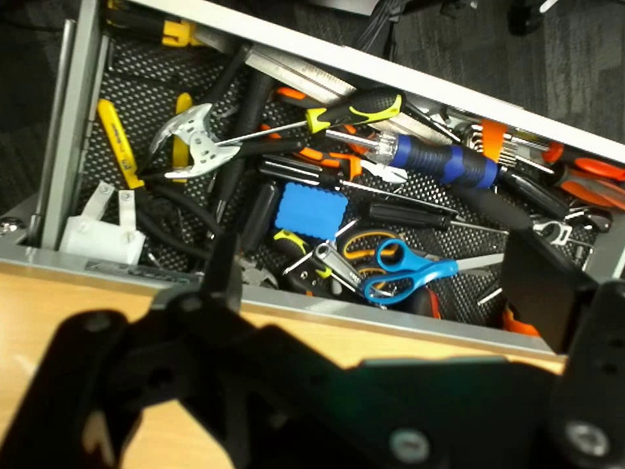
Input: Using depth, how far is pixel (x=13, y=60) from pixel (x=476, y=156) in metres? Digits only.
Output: 1.20
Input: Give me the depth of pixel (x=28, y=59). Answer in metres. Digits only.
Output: 1.21
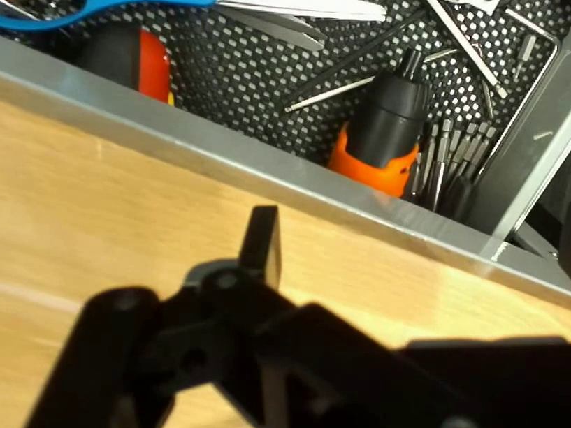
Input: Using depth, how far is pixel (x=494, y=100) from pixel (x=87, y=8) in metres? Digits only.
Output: 0.31
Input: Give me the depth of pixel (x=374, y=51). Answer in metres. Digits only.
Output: 0.39
